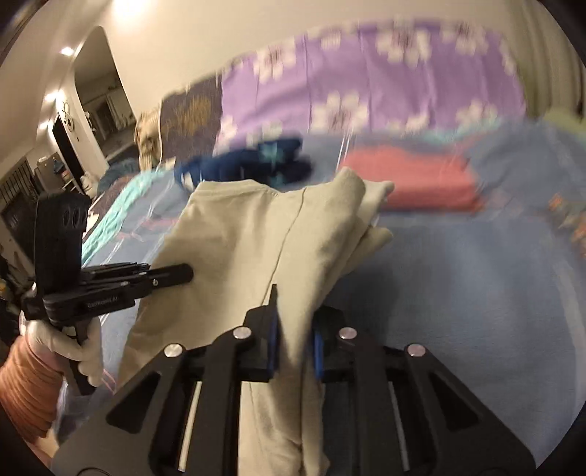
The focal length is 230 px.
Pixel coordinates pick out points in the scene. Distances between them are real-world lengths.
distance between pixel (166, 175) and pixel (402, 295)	0.866 metres
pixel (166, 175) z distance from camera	0.747 metres
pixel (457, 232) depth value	0.197 metres
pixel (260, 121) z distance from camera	0.901 metres
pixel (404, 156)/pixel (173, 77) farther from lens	pixel (173, 77)
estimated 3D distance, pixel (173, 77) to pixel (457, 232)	1.659 metres
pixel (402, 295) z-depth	0.174 metres
